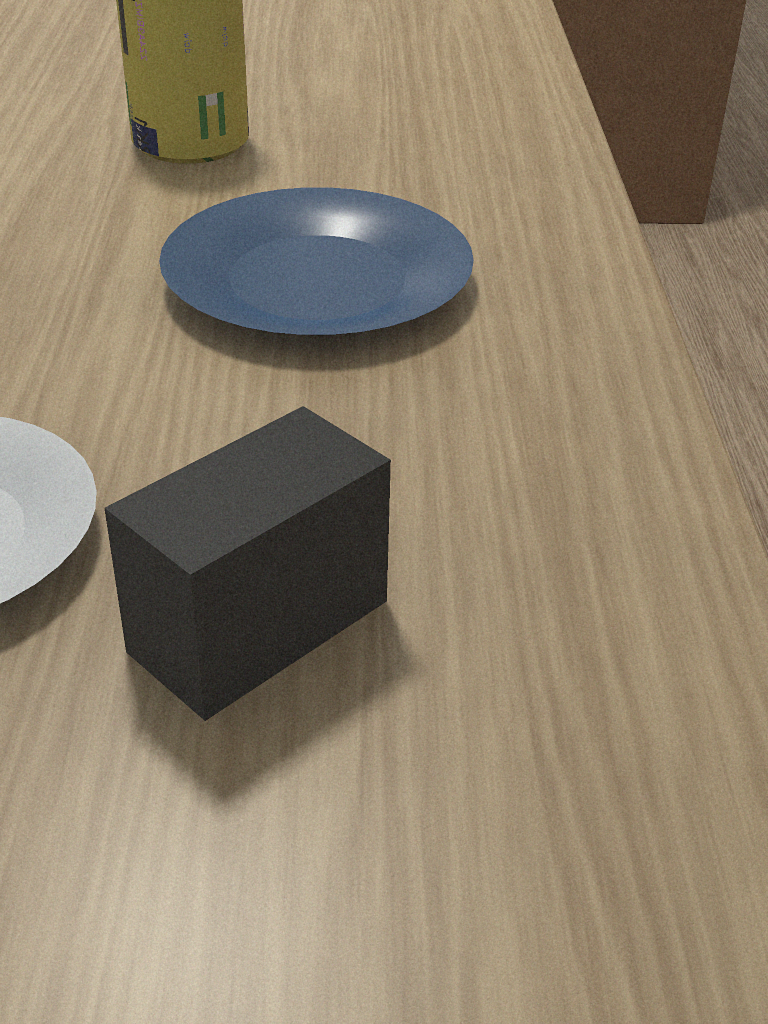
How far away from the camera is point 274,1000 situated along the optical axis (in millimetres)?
405

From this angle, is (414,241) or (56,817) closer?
(56,817)

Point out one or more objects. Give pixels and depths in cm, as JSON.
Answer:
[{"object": "block", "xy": [251, 557], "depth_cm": 46.8}]

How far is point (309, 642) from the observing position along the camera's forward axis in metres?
0.522

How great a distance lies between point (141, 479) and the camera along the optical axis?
61.5 centimetres

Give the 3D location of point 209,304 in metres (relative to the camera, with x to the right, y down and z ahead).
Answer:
(-0.098, -0.116, 0.717)

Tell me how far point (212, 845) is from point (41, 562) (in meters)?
0.159

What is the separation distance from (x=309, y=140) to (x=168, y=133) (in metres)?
0.110

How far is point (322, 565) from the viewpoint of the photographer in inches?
19.81

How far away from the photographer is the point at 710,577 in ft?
1.860

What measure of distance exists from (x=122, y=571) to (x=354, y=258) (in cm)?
35.6

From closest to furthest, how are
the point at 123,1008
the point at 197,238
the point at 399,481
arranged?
1. the point at 123,1008
2. the point at 399,481
3. the point at 197,238

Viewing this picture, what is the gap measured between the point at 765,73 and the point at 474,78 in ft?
6.928

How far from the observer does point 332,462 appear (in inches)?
19.72

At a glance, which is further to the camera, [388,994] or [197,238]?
[197,238]

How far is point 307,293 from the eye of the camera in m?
0.751

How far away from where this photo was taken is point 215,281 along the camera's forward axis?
2.468ft

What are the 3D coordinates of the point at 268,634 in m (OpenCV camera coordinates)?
(-0.045, 0.048, 0.499)
